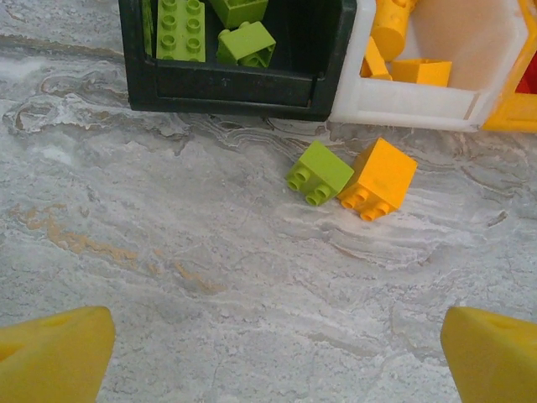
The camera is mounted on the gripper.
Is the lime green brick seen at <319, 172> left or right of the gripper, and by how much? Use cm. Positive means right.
2.5
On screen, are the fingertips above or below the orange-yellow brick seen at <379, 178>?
Below.
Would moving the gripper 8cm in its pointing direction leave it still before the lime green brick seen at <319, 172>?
Yes.
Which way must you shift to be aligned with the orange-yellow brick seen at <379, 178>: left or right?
right
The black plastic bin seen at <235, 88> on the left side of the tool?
Yes.
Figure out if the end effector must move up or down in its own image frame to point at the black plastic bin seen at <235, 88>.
up
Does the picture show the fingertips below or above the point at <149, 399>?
Above.
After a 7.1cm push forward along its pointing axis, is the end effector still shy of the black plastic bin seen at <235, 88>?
Yes.
